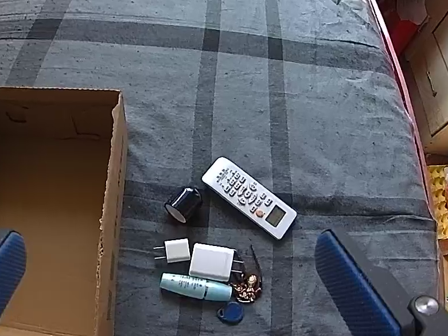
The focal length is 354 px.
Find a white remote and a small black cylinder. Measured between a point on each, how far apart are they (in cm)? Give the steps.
White remote: at (248, 196), depth ≈ 45.6 cm
Small black cylinder: at (184, 204), depth ≈ 43.5 cm
Difference in the image plane ≈ 8.5 cm
Depth difference = 45.6 - 43.5 = 2.1 cm
Straight-line distance = √(difference in the image plane² + depth difference²) = √(8.5² + 2.1²) = 8.8 cm
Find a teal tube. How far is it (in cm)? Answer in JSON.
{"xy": [196, 286], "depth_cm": 39.3}
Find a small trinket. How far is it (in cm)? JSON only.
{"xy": [248, 287], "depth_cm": 41.0}
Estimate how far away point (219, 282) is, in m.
0.41
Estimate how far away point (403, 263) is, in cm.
40.5
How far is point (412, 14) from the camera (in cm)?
114.4
